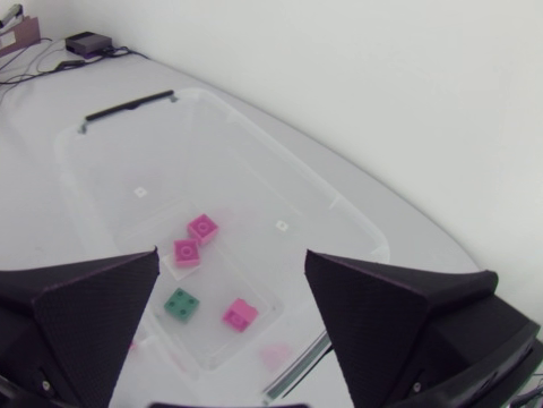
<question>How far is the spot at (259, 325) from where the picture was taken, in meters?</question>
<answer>0.300 m.</answer>
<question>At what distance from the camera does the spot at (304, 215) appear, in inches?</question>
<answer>9.7 in.</answer>
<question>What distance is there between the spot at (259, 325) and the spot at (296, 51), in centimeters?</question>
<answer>52.2 cm.</answer>
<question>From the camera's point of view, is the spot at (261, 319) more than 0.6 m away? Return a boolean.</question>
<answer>False</answer>
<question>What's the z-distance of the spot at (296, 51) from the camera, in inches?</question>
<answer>19.2 in.</answer>
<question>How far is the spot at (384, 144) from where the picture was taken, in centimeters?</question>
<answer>52.1 cm.</answer>
